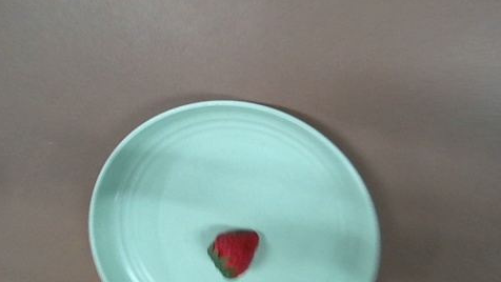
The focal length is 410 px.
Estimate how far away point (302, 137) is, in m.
0.26
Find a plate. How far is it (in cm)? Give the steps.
Pixel: (153, 202)
Opposite edges: (89, 235), (379, 235)
Apparent size = 379 − 89 = 290 px
Physical size ≈ 19.9 cm
Distance = focal length × physical size / apparent size = 410 × 19.9 / 290 = 28.1 cm
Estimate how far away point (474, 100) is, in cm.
25.3
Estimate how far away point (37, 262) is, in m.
0.34
